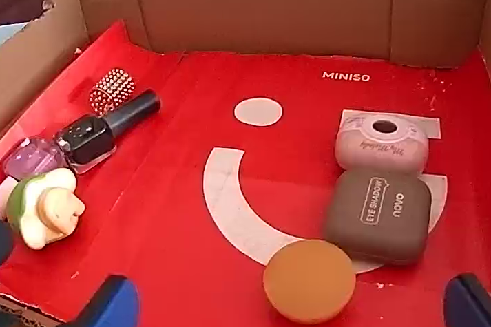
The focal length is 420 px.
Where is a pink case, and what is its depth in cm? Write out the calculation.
Position in the image: (378, 141)
Edge pixels: (336, 139), (428, 145)
Size in the image = √((428 - 336)² + (145 - 139)²) = 92 px
True size ≈ 4.9 cm
Depth = focal length × true size / size in the image = 420 × 4.9 / 92 = 22.4 cm
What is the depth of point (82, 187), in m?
0.23
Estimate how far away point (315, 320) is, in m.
0.15
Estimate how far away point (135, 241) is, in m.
0.20
